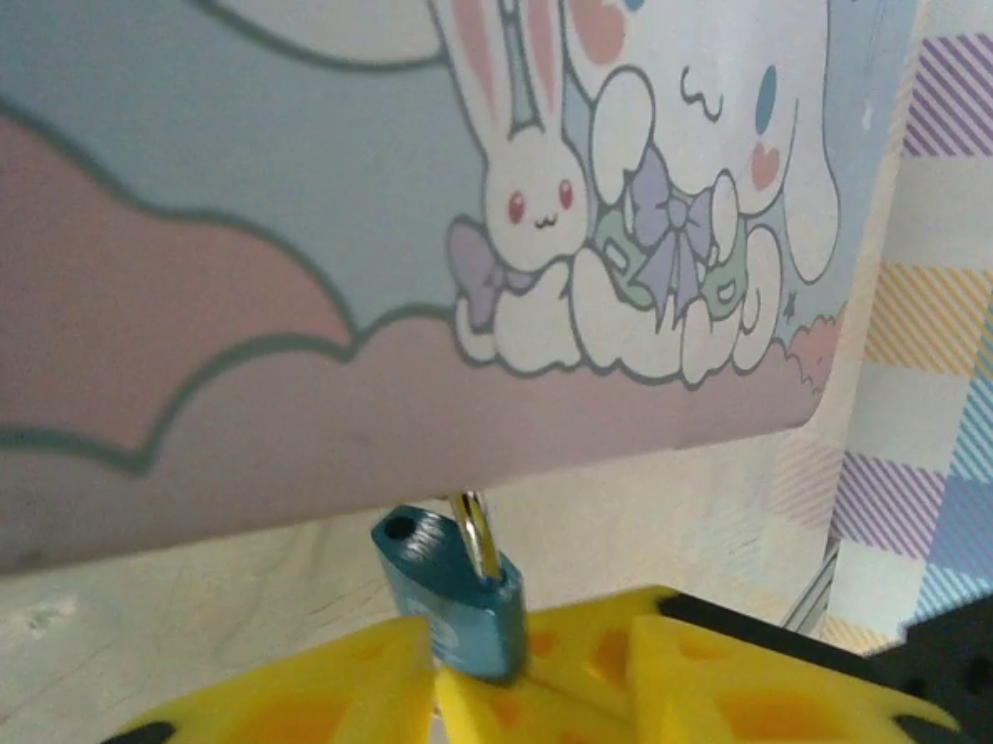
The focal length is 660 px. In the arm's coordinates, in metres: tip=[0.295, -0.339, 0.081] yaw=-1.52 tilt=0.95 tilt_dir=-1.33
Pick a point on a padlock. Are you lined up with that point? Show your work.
Padlock: at (452, 577)
Spot straight below the gripper: (276, 531)
Error right in the image ≈ -0.005 m, ignoring height (the point only appears right of the landing spot because of the viewpoint)
Error up in the image ≈ 0.011 m, ignoring height (the point only appears below the landing spot because of the viewpoint)
Image right, in the arm's axes = (cos(yaw), sin(yaw)) = (cos(-1.52), sin(-1.52)) = (0.051, -0.999)
Image up, in the arm's axes = (-sin(yaw), cos(yaw)) = (0.999, 0.051)
Move = error right · image right + error up · image up = -0.005 · (0.051, -0.999) + 0.011 · (0.999, 0.051) = (0.011, 0.006) m
Goal = tip + move = (0.295, -0.339) + (0.011, 0.006) = (0.306, -0.333) m
Length of the move = √(0.011² + 0.006²) = 0.013 m
Lined up (within 0.02 m)? 0.013 < 0.02, so yes
